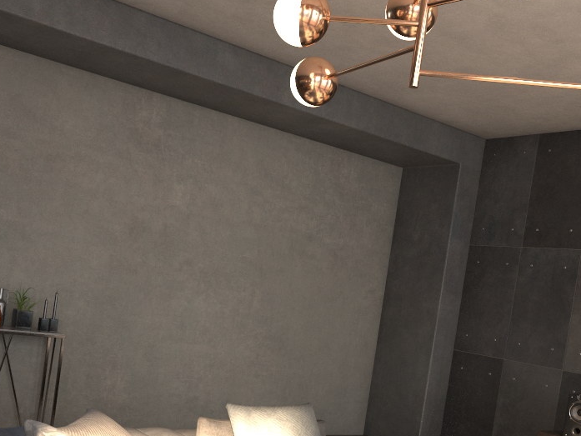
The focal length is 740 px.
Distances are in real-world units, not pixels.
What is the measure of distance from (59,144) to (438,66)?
2782 millimetres

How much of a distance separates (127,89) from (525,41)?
2899 millimetres

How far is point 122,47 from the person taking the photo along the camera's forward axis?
501 centimetres

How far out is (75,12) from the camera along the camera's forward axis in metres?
4.82

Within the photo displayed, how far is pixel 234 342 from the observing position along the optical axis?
6.42m

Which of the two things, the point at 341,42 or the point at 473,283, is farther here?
the point at 473,283

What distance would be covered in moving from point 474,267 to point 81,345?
12.2 feet

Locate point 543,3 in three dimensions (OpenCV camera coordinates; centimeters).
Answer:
(134, -113, 417)

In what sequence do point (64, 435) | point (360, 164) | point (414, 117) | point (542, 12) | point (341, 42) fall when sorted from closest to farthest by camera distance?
1. point (64, 435)
2. point (542, 12)
3. point (341, 42)
4. point (414, 117)
5. point (360, 164)

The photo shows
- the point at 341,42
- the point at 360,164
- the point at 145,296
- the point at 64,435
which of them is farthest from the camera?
the point at 360,164

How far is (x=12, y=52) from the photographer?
5.30 meters

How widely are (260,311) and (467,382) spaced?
2.08 metres

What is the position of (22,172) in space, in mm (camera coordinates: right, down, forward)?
(-1920, -320, 5323)

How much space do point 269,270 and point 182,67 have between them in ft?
6.92

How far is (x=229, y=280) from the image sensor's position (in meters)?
6.39

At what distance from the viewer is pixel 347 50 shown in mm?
5326

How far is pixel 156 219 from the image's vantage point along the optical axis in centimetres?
596

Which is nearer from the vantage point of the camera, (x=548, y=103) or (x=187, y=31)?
(x=187, y=31)

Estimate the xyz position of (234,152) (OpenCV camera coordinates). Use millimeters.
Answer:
(-479, -554, 6419)

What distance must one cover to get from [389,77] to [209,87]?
4.46 feet

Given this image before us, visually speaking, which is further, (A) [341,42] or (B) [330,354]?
(B) [330,354]

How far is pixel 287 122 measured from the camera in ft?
20.9

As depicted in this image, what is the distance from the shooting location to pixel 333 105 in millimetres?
6106
